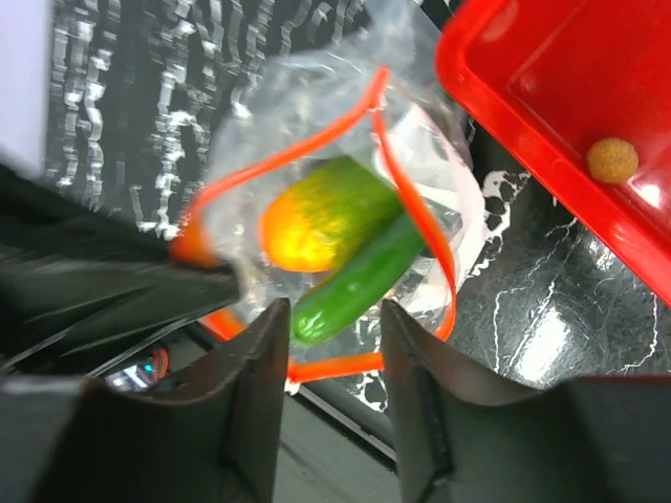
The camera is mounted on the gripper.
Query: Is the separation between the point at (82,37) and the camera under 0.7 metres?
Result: yes
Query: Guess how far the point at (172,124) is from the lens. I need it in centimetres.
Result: 39.3 centimetres
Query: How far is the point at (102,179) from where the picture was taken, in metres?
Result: 0.465 metres
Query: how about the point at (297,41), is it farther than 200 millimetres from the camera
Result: yes
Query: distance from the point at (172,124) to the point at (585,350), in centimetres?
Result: 38.9 centimetres
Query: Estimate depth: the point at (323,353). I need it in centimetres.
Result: 34.2 centimetres
